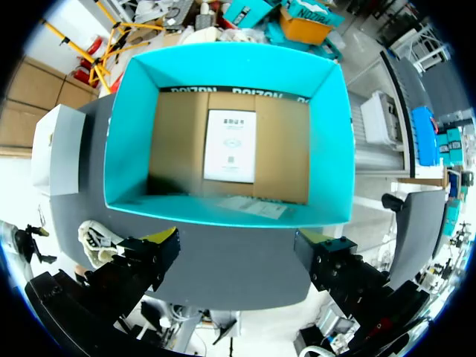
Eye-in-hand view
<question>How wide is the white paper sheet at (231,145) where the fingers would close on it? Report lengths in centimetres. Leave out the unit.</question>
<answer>11.1</answer>
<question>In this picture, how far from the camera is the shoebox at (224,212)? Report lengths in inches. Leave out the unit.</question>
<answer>9.3</answer>
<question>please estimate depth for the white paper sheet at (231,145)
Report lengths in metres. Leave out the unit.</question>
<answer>0.345</answer>
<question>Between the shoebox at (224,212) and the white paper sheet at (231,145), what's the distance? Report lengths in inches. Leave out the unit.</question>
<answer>6.5</answer>
